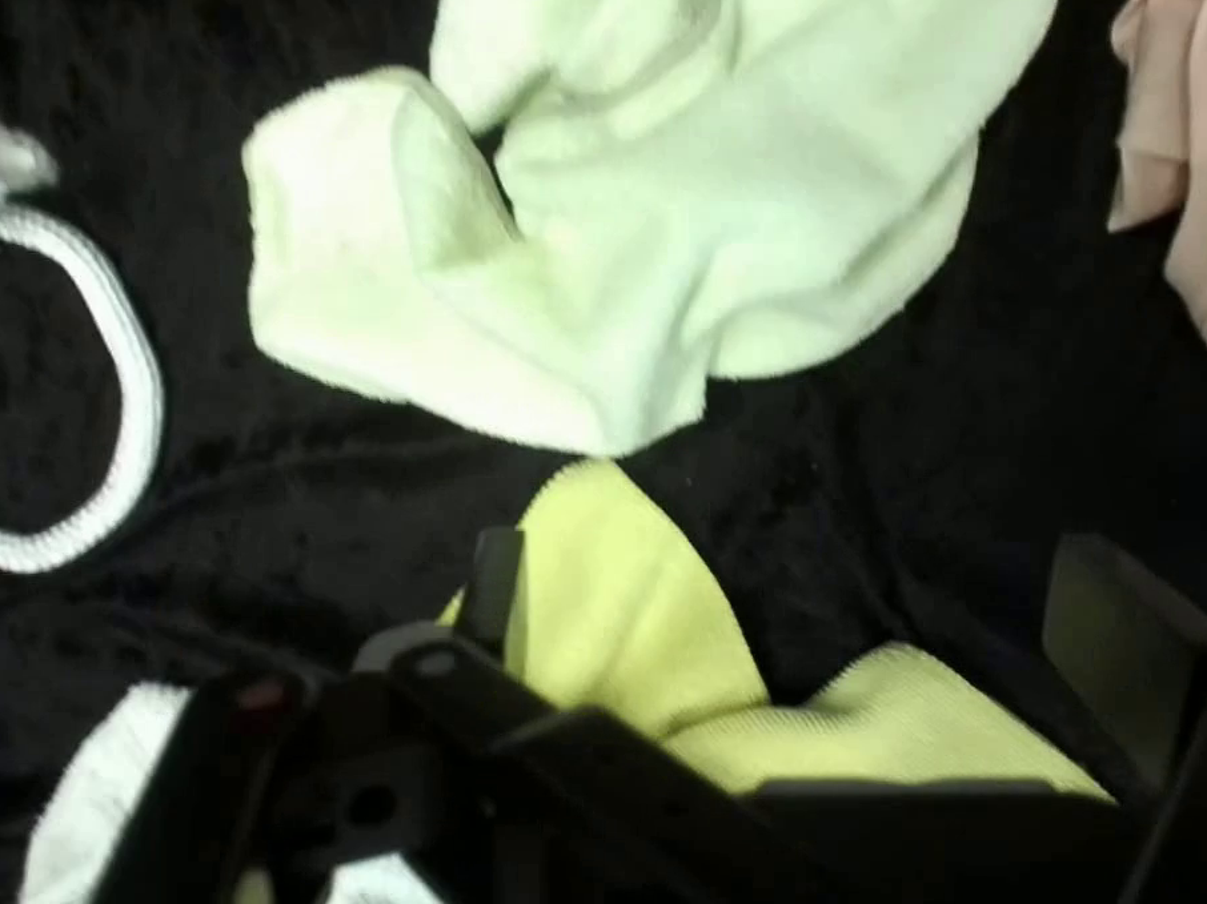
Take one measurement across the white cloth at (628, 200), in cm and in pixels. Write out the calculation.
Actual size ≈ 22.3 cm
Endpoints: (252, 200), (966, 200)
Size in pixels = 966 − 252 = 714 px
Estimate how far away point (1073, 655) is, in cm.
15.3
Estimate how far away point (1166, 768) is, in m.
0.127
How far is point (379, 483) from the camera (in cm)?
34.5
